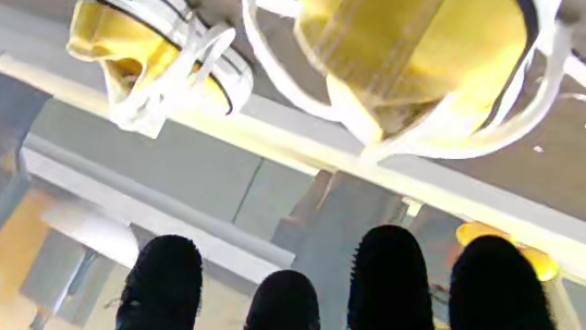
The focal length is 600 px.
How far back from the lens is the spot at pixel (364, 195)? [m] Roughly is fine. 0.60
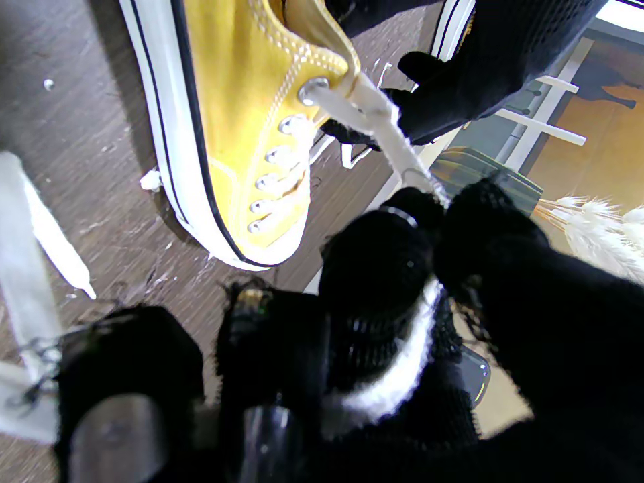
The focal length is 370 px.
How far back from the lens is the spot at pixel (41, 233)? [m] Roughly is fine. 0.14
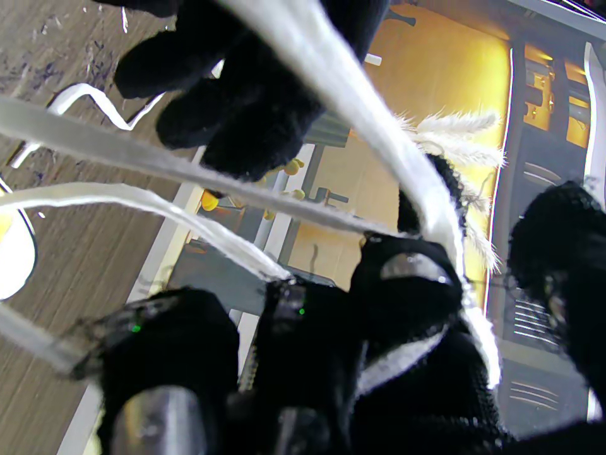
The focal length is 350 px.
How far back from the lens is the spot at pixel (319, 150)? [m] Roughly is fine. 0.59
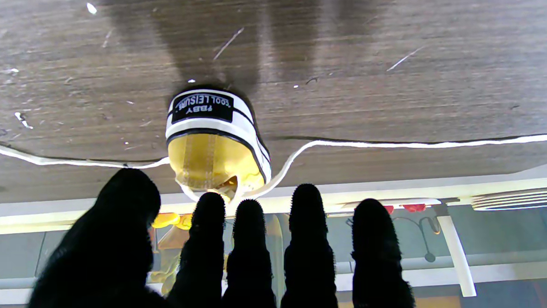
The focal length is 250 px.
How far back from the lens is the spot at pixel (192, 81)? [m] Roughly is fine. 0.16
